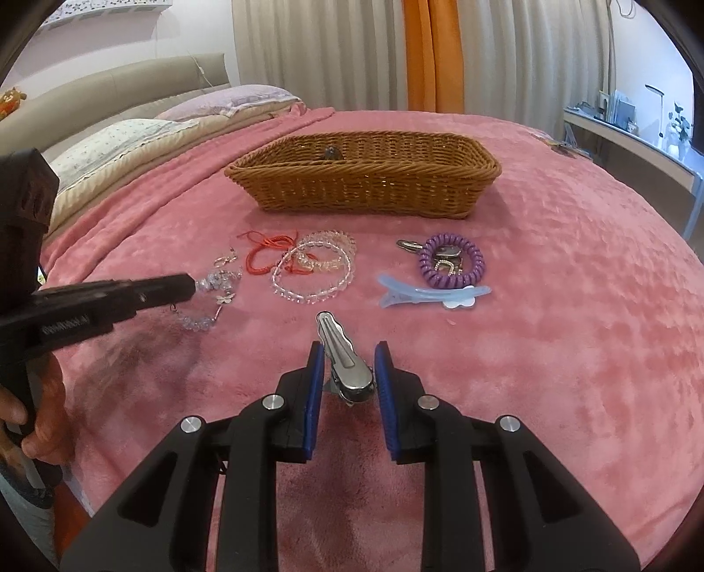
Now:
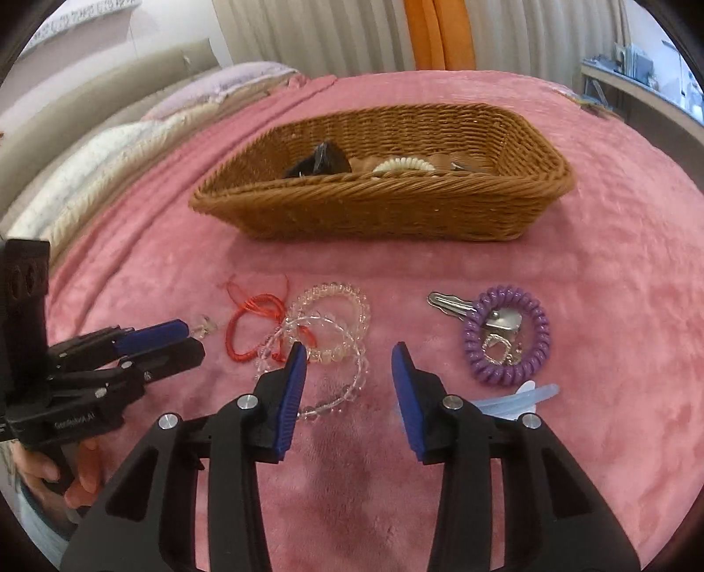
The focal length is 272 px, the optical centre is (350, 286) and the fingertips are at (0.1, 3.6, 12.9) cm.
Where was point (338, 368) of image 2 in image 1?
[333, 273]
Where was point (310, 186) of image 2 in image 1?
[326, 164]
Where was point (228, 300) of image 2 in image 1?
[248, 243]
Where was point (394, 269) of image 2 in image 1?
[374, 228]
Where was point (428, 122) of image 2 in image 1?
[408, 145]
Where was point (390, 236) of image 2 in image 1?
[372, 212]
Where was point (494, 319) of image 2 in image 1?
[441, 252]
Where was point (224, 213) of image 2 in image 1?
[251, 185]
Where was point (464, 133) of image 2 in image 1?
[434, 155]
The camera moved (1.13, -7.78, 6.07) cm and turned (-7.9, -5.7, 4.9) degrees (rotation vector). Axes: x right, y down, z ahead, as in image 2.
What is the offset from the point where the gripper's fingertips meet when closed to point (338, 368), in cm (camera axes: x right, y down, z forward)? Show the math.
Same point in image 1: (333, 273)
Lens distortion: small
Corrected for the turn = (333, 273) rotated by (7.9, 5.7, -4.9) degrees = (357, 235)
Disparity in y = 235 − 368 = -133 px
Pixels from centre = 235 − 286 = -51 px
Depth = (focal length × move down − pixels from centre × move ahead) / disparity = (272 × (-7.78) − (-51) × 6.07) / (-133) = (-2116.16 − (-309.57)) / (-133) = -1806.59 / (-133) = 13.6 cm
Right of the camera ≈ -0.6 cm
Down from the camera ≈ 4.3 cm
From the fingertips = (right, down, depth) − fingertips = (-0.6, 4.3, 13.6) − (0.1, 3.6, 12.9) = (-0.7, 0.7, 0.7) cm
Between the fingers? yes
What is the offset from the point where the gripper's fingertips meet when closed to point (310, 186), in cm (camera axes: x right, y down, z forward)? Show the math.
Same point in image 1: (326, 164)
Lens distortion: too large to triangulate
Depth by eye ≈ 14.5 cm
Right of the camera ≈ -2.2 cm
Down from the camera ≈ -5.6 cm
From the fingertips = (right, down, depth) − fingertips = (-2.2, -5.6, 14.5) − (0.1, 3.6, 12.9) = (-2.3, -9.2, 1.6) cm
Between the fingers? no
